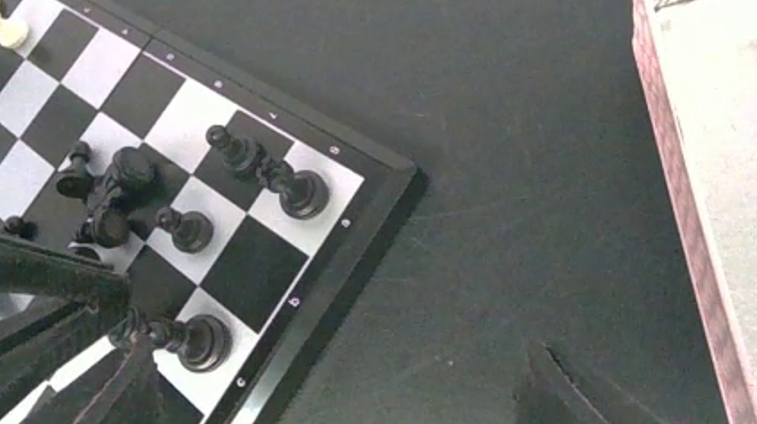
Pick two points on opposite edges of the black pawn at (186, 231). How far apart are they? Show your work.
Real size: about 1.9 cm
Edges: (159, 228), (211, 235)
Size in the image = sqrt((211 - 159)^2 + (235 - 228)^2) = 52 px
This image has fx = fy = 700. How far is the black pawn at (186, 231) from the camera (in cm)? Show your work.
Distance from the camera = focal length * real size / size in the image = 700 * 1.9 / 52 = 25.6 cm
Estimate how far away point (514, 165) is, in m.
0.24
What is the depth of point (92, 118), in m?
0.31
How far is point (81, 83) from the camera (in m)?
0.32
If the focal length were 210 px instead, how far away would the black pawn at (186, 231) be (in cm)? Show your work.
Distance from the camera = focal length * real size / size in the image = 210 * 1.9 / 52 = 7.7 cm
